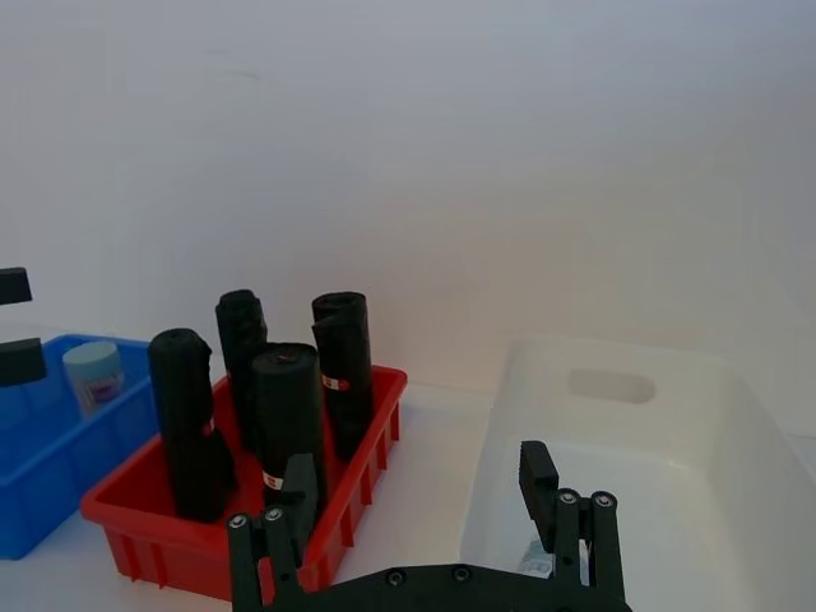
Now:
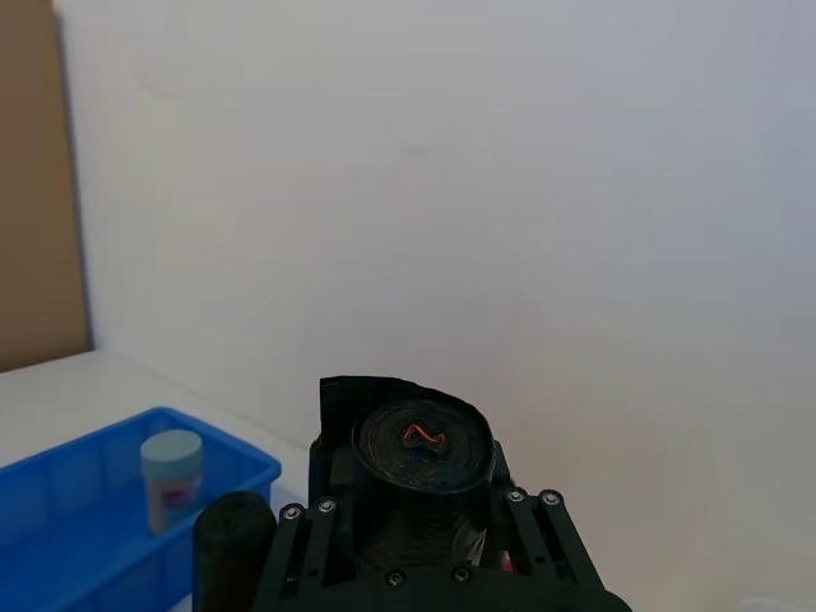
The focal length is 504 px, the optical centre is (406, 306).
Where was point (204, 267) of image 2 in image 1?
[68, 210]
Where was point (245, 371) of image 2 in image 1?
[133, 299]
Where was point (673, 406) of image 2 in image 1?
[466, 238]
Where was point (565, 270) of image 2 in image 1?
[380, 156]
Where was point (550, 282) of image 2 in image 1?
[371, 166]
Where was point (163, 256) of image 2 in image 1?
[19, 209]
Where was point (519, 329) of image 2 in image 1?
[356, 207]
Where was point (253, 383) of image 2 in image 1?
[143, 307]
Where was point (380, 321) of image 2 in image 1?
[248, 225]
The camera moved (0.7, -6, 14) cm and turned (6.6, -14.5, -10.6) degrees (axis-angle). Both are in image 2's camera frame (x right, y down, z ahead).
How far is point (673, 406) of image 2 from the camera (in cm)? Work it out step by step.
Same point in image 1: (466, 238)
Lens distortion: small
With the camera's turn undone = (466, 238) rotated by (-6.6, 14.5, 10.6) degrees = (608, 319)
Parallax in y = 319 - 406 = -87 px
Pixels from centre = 319 - 306 = 13 px
Depth = (focal length · move down - pixels from centre · move ahead) / parallax = (504 · (-6) - 13 · 14) / (-87) = (-3024 - 182) / (-87) = -3206 / (-87) = 36.9 cm
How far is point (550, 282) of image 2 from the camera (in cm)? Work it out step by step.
Same point in image 1: (371, 166)
Lens distortion: small
With the camera's turn undone = (371, 166) rotated by (-6.6, 14.5, 10.6) degrees = (519, 232)
Parallax in y = 232 - 282 = -50 px
Pixels from centre = 232 - 306 = -74 px
Depth = (focal length · move down - pixels from centre · move ahead) / parallax = (504 · (-6) - (-74) · 14) / (-50) = (-3024 - (-1036)) / (-50) = -1988 / (-50) = 39.8 cm
